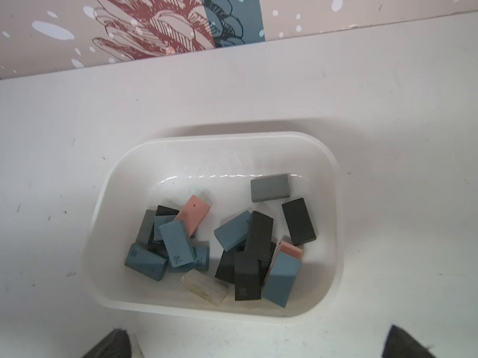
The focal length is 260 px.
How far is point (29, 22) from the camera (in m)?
0.44
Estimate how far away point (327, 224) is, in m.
0.29
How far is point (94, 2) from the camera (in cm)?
40.9
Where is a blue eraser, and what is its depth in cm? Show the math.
Location: (232, 231)
Opposite edges: (219, 241), (249, 223)
Size in pixels = sqrt((249 - 219)^2 + (241 - 223)^2) = 35 px
Physical size: about 3.8 cm
Depth = focal length * physical size / size in pixels = 260 * 3.8 / 35 = 28.2 cm
